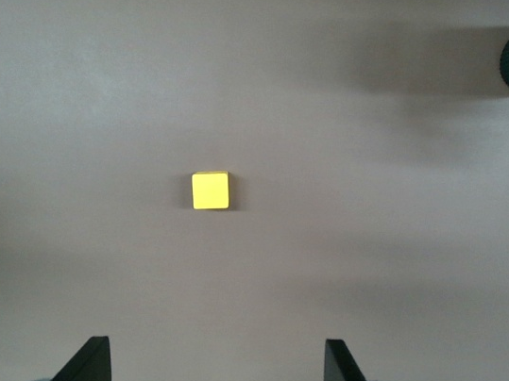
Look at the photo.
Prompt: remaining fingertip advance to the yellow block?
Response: 0.357 m

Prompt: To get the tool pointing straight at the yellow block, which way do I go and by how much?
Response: left: 0.035 m / up: 0.061 m

